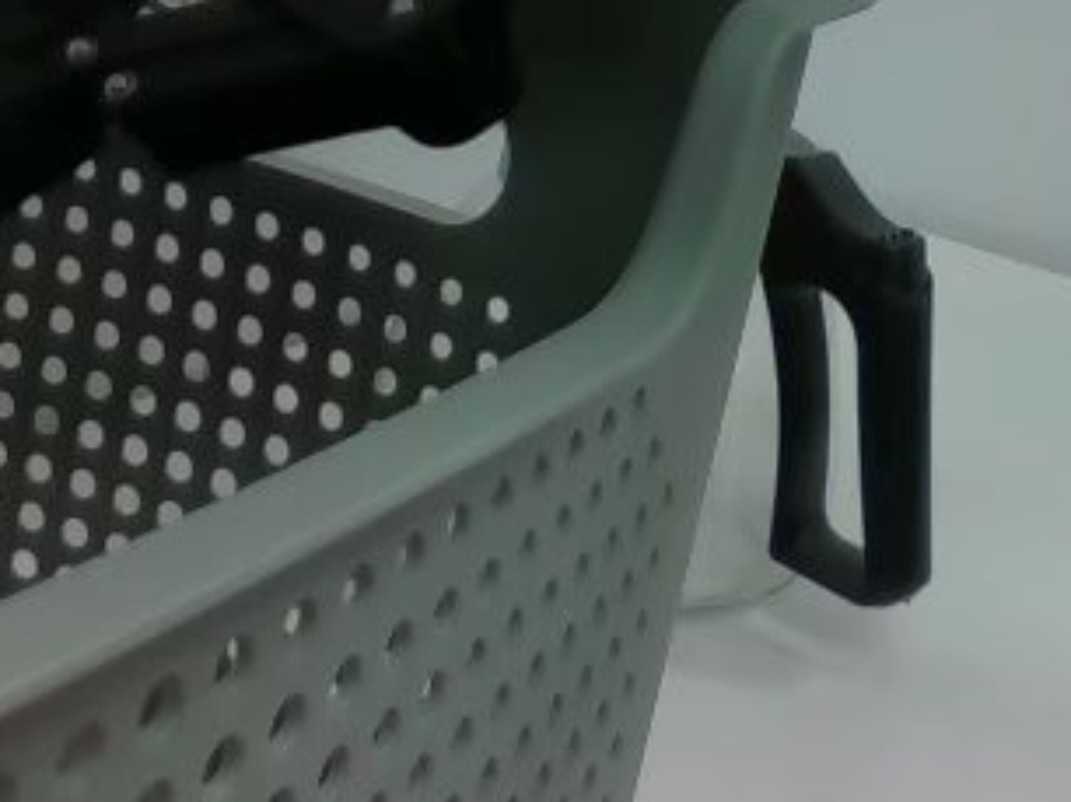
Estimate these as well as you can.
real length of the black handle at (834, 246): 4 in
the black handle at (834, 246) depth (from camera): 20 in
